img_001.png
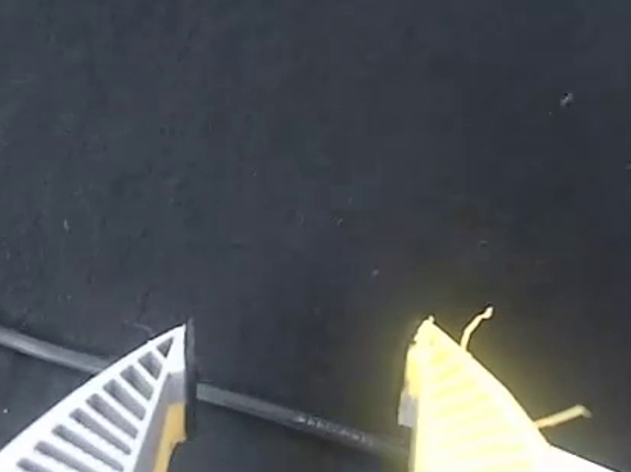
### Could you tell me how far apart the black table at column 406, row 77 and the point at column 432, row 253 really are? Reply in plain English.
The real-world distance between the black table at column 406, row 77 and the point at column 432, row 253 is approximately 5.2cm.

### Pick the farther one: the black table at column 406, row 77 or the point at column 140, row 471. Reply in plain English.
Comparing the black table at column 406, row 77 with the point at column 140, row 471, the object at greater depth is the black table at column 406, row 77.

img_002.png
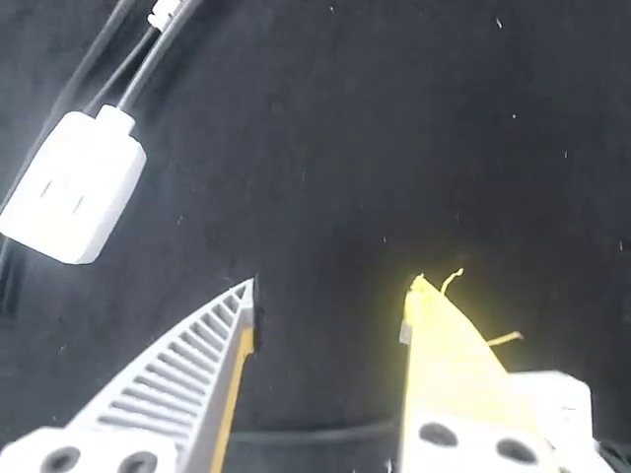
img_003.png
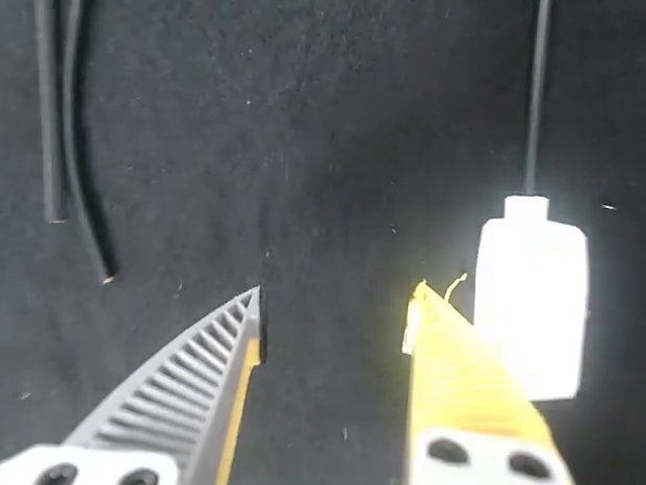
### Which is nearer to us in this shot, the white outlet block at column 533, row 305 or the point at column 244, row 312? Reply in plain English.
Of the two, the white outlet block at column 533, row 305 and the point at column 244, row 312, the one nearest the camera is the point at column 244, row 312.

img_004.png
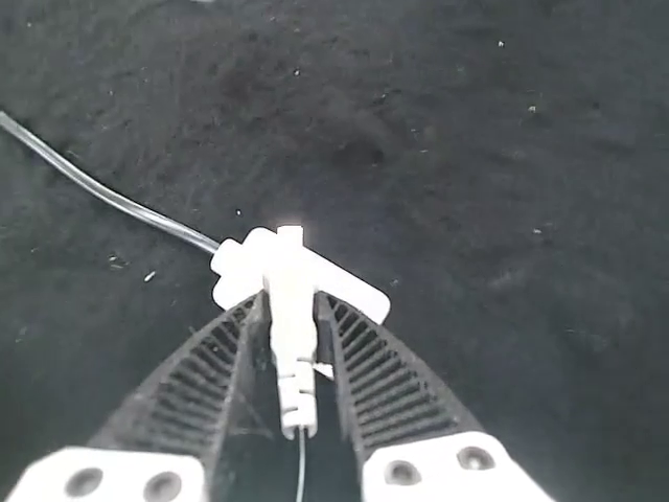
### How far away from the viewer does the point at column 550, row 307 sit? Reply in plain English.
Looking through the camera, the point at column 550, row 307 is about 16.0cm away.

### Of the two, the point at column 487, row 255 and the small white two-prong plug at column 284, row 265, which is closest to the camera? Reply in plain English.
Weighing the point at column 487, row 255 against the small white two-prong plug at column 284, row 265 for camera distance, the nearer is the small white two-prong plug at column 284, row 265.

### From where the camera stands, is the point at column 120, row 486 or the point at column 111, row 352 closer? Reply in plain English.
Weighing the point at column 120, row 486 against the point at column 111, row 352 for camera distance, the nearer is the point at column 120, row 486.

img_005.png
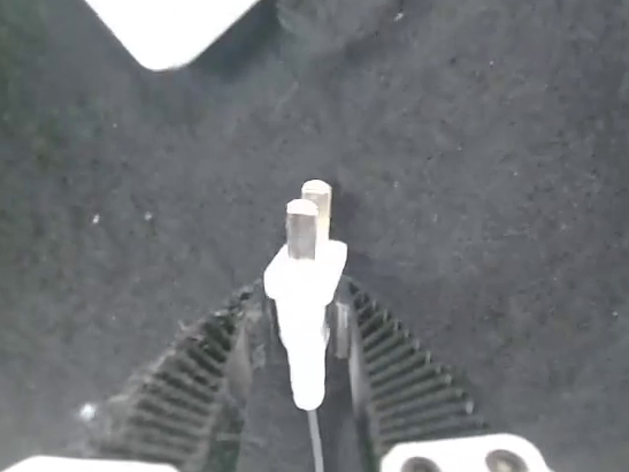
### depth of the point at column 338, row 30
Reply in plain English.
In camera coordinates, the point at column 338, row 30 has a depth of 10.8cm.

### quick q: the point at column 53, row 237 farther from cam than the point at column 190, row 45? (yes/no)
yes

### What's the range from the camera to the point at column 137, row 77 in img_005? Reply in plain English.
Along the camera's viewing axis, the point at column 137, row 77 in img_005 is 10.8cm out.

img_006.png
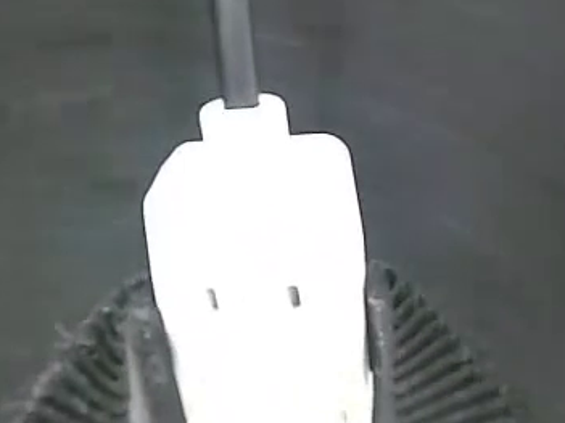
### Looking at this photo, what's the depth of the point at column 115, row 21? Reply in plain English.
The scene depth at the point at column 115, row 21 is 12.9cm.

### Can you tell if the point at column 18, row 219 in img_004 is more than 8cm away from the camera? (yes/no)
yes

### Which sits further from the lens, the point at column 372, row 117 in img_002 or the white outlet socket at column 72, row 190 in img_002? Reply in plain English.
Of the white outlet socket at column 72, row 190 in img_002 and the point at column 372, row 117 in img_002, the camera is farther from the point at column 372, row 117 in img_002.

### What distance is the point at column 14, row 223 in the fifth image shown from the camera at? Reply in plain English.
Seen from the camera, the point at column 14, row 223 in the fifth image shown lies at a depth of 11.7cm.

